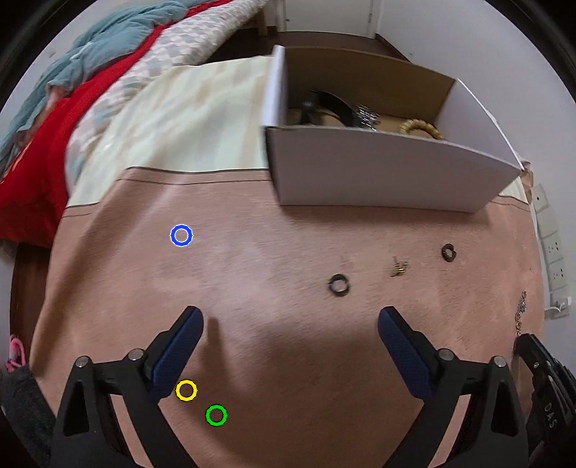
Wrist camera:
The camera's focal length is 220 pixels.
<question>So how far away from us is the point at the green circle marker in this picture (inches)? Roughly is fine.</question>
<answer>4 in</answer>
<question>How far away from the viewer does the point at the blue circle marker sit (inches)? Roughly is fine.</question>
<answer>6 in</answer>
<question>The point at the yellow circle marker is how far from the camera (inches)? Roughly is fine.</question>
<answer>4 in</answer>
